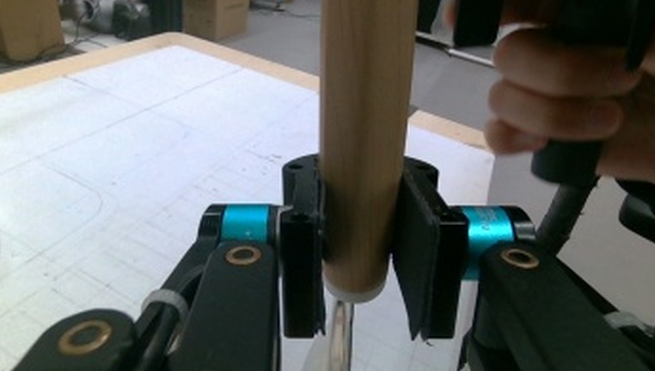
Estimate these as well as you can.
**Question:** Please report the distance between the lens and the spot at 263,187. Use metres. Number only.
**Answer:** 0.373

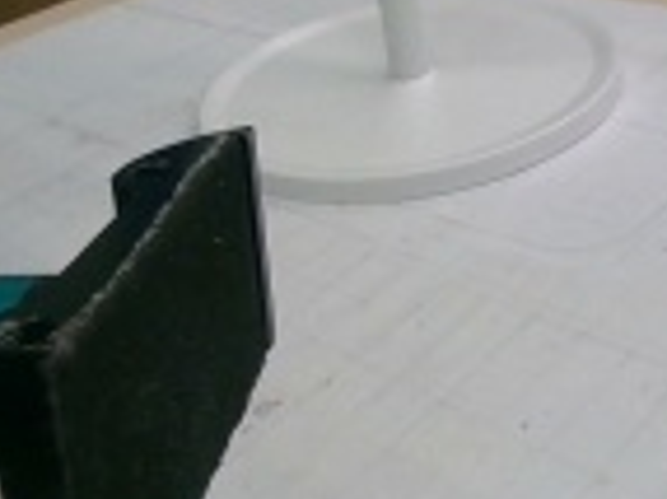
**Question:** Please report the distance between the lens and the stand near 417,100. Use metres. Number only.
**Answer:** 0.474

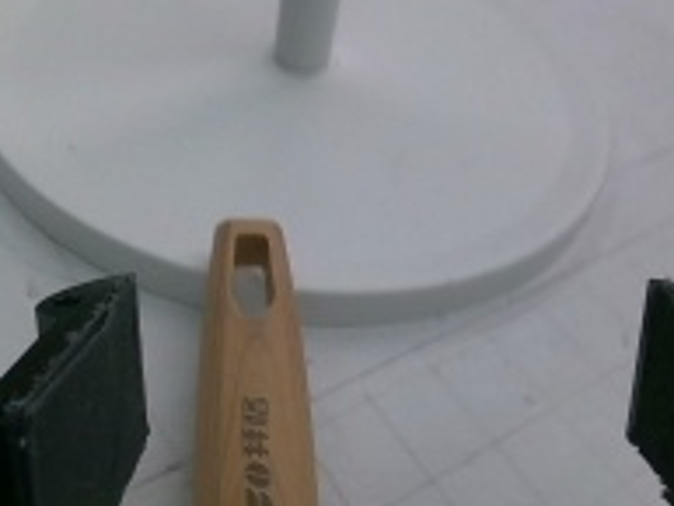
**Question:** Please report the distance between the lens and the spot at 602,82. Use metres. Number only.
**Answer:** 0.293

